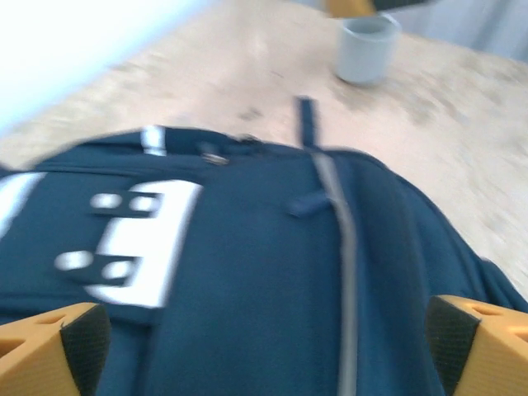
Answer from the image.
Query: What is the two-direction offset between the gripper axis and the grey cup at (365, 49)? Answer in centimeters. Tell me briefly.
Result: The gripper should go 13.0 cm right and 6.0 cm up.
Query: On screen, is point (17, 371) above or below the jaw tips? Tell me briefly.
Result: In the image, point (17, 371) is below the jaw tips.
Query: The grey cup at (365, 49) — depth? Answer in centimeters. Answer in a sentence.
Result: Looking through the camera, the grey cup at (365, 49) is about 42.4 cm away.
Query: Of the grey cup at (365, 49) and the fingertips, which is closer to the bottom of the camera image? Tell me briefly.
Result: The fingertips are closer to the bottom edge than the grey cup at (365, 49).
